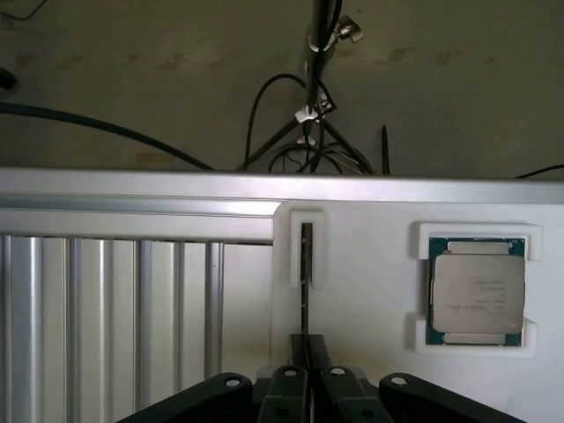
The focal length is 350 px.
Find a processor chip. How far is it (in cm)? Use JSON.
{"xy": [477, 275], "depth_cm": 16.5}
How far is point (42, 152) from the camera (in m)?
1.053
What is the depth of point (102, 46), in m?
1.044
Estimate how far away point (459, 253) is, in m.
0.166
